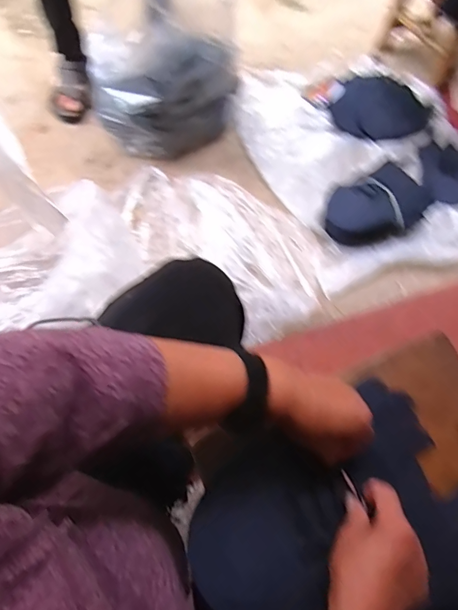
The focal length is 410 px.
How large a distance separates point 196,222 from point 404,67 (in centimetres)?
94.5

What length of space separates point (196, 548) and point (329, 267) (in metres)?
0.74

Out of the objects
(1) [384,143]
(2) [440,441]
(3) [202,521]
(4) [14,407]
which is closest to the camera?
(4) [14,407]

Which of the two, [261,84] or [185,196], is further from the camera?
[261,84]

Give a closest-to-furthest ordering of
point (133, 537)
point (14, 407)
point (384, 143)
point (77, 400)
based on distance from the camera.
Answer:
1. point (14, 407)
2. point (77, 400)
3. point (133, 537)
4. point (384, 143)

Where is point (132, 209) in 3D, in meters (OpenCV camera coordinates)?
(-0.250, -0.245, 1.055)

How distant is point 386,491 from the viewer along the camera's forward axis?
0.39 m

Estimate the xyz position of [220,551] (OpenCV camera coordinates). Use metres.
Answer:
(-0.008, 0.228, 0.379)

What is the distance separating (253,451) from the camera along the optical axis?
0.42 metres

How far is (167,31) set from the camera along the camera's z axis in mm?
902

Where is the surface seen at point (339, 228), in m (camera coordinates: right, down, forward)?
(0.283, -0.196, 1.078)

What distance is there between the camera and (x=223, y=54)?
1.03 meters

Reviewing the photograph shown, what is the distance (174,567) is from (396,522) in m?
0.20

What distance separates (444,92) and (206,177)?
2.737ft

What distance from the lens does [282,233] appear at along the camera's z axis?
1065 millimetres

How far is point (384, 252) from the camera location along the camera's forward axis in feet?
3.45

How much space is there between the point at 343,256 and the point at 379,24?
3.283ft

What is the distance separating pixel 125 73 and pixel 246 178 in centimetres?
40.1

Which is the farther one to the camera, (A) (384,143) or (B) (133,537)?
(A) (384,143)

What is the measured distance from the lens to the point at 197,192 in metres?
1.04

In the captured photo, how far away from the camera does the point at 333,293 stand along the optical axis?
0.99m

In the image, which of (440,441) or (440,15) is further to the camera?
(440,15)

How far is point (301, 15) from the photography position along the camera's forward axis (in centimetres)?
147.0
